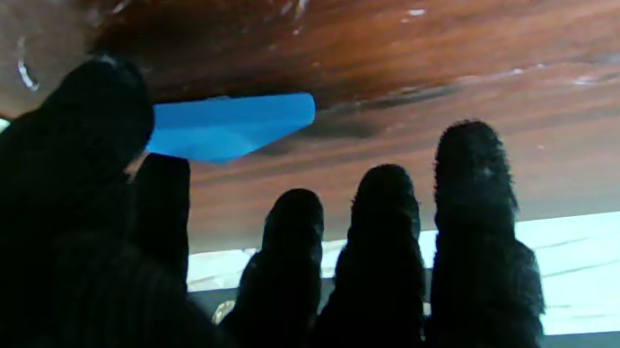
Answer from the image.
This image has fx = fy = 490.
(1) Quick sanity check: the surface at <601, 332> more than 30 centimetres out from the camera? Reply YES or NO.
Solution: YES
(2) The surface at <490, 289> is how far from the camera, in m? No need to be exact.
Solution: about 0.10 metres
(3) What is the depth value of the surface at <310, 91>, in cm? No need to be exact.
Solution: about 13 centimetres
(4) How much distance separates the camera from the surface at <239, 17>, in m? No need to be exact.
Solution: about 0.09 metres
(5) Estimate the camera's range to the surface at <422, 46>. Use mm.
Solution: about 111 millimetres
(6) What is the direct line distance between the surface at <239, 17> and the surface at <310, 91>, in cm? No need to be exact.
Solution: about 4 centimetres
